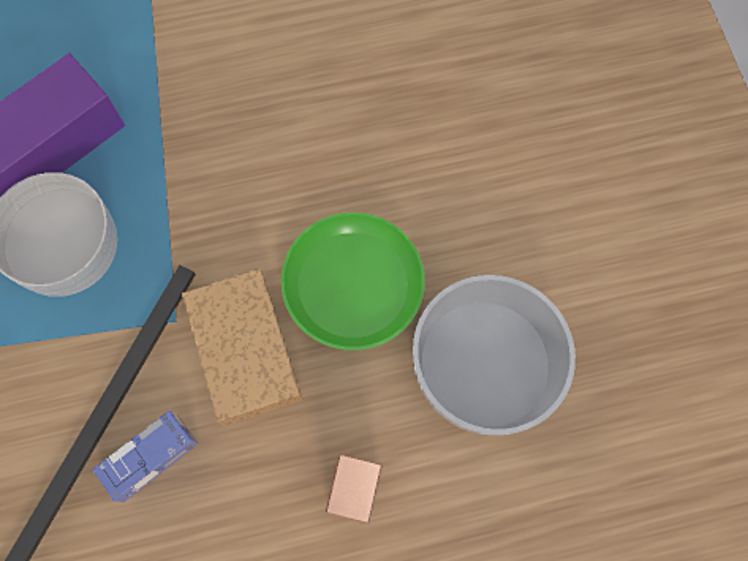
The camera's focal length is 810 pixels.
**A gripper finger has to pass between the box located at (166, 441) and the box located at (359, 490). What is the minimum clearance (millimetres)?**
Approx. 86 mm.

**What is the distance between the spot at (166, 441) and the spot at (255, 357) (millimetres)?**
Approx. 69 mm.

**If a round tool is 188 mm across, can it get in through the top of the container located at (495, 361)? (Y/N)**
N.

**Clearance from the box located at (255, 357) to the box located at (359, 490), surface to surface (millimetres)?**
Approx. 44 mm.

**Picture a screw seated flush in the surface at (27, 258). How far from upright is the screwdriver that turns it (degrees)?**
Approx. 0 deg.

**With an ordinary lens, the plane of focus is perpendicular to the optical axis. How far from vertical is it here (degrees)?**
Approx. 74 deg.

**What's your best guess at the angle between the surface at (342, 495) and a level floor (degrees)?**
Approx. 0 deg.

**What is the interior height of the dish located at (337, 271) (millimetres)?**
Approx. 11 mm.

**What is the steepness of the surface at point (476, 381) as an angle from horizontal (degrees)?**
Approx. 0 deg.

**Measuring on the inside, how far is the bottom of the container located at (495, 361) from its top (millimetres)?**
Approx. 34 mm.

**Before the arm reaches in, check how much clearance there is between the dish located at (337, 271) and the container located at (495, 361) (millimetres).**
Approx. 8 mm.

